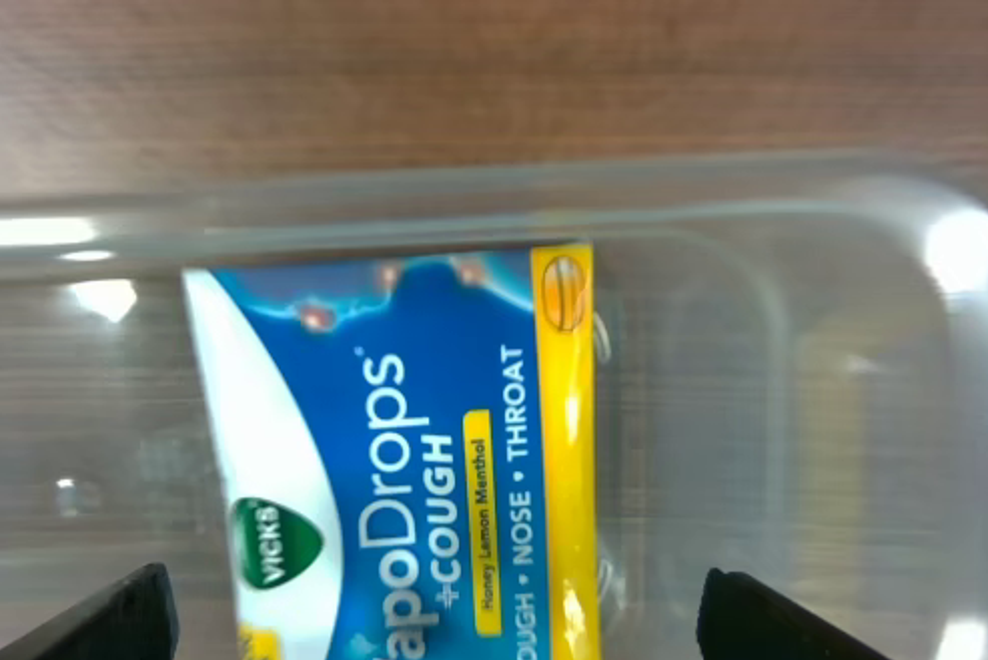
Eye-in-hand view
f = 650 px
[INFO] sideways offset of the container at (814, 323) from fingertips (cm; positive means right): +9.1
[INFO] the container forward separation from fingertips along the tool axis (cm): 8.2
[INFO] vertical aim offset for the container, gripper frame (cm; count down as positive): -1.1
